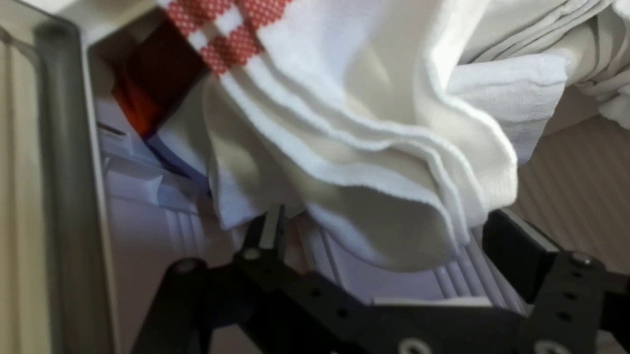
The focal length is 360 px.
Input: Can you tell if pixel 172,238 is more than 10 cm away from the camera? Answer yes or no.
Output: Yes
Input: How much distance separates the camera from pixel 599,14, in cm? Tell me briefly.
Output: The distance between the lens and pixel 599,14 is 19.1 cm.
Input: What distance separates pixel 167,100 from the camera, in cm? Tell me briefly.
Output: Pixel 167,100 sits 18.6 cm from the camera.
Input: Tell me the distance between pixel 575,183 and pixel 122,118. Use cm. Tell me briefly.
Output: The real-world distance between pixel 575,183 and pixel 122,118 is approximately 36.6 cm.
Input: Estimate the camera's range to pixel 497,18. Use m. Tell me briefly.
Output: The distance between the lens and pixel 497,18 is 0.188 m.
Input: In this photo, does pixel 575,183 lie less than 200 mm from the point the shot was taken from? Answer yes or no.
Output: No
